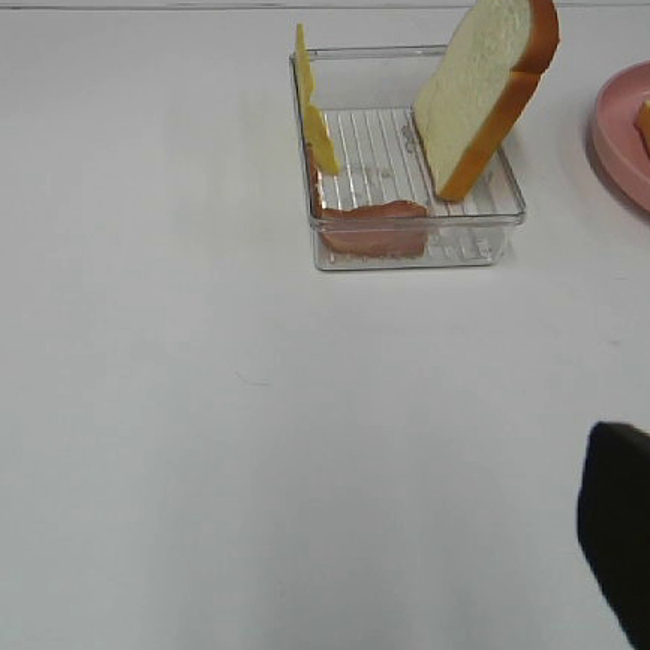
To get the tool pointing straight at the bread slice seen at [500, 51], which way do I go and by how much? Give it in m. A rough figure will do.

Right by 0.14 m / up by 0.04 m.

